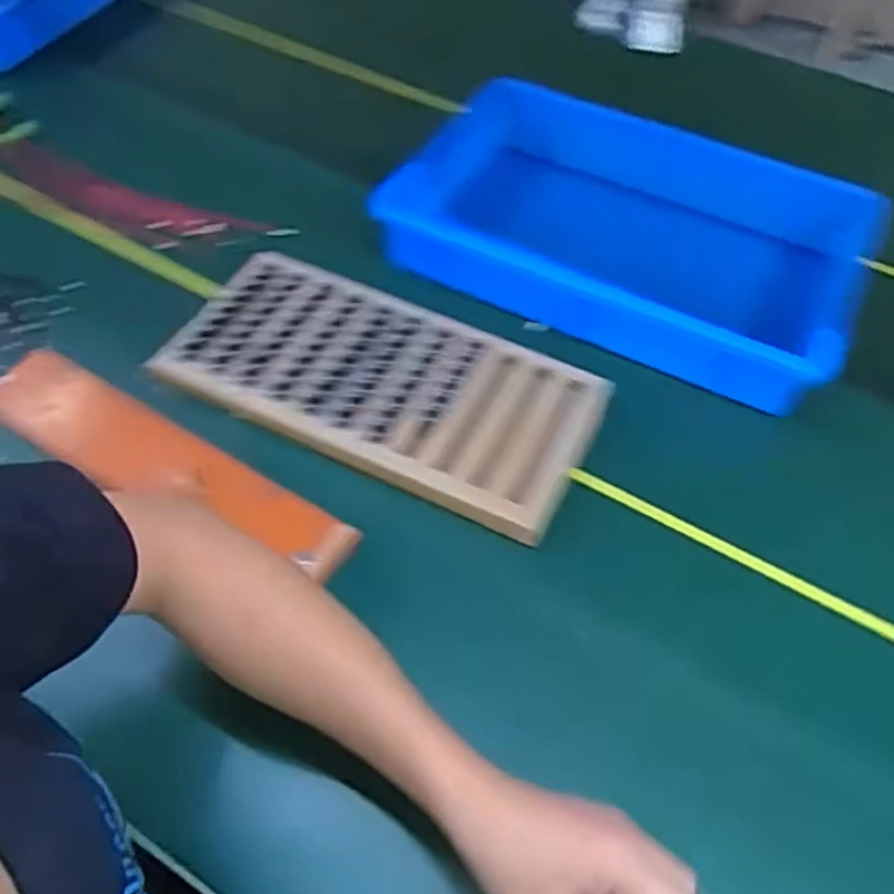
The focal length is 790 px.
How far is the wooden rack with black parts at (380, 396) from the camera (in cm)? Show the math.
Opposite edges: (205, 304), (573, 470)
True span: about 34.9 cm
Span in pixels = sqrt((573 - 205)^2 + (470 - 304)^2) = 404 px
Distance from the camera = focal length * true span / span in pixels = 790 * 34.9 / 404 = 68.2 cm
